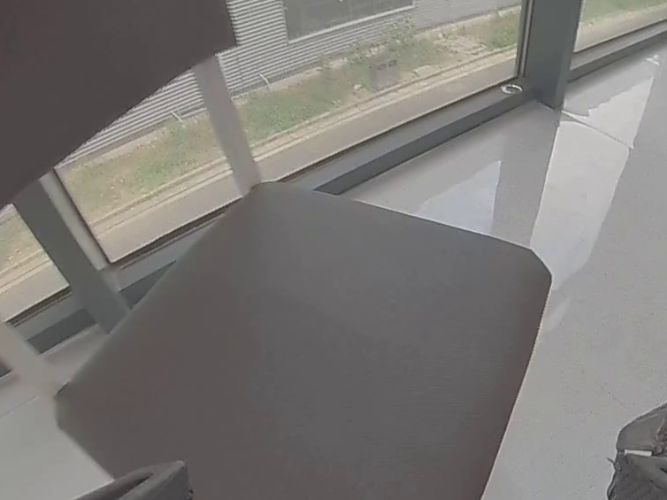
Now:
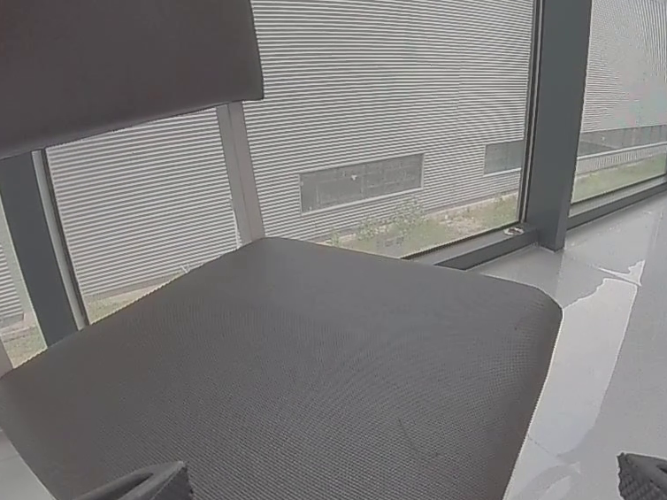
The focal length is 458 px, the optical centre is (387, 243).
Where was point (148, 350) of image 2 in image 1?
[178, 358]
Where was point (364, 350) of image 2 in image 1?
[369, 344]
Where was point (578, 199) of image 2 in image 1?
[580, 48]
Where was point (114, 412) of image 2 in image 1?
[167, 433]
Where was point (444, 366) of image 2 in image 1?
[440, 360]
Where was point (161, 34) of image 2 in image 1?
[111, 24]
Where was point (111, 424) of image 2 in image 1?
[167, 445]
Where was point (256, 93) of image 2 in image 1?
[229, 41]
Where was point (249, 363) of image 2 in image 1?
[270, 367]
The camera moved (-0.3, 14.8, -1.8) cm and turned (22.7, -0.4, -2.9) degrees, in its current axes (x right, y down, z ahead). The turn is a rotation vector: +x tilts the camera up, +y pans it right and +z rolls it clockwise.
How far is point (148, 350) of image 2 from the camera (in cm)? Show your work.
Match in image 1: (178, 358)
Lens distortion: too large to triangulate
Estimated depth ≈ 33.2 cm
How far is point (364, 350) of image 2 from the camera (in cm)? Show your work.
Match in image 1: (369, 344)
Lens distortion: small
Without the rotation = (369, 344) rotated by (-22.7, 0.4, 2.9) degrees = (358, 564)
Parallax in y = 564 - 350 = 214 px
Pixels from centre = 564 - 243 = 321 px
Depth = (focal length · move down - pixels from centre · move ahead) / parallax = (458 · 14.8 - 321 · (-1.8)) / 214 = (6778.4 - (-577.8)) / 214 = 7356.2 / 214 = 34.4 cm
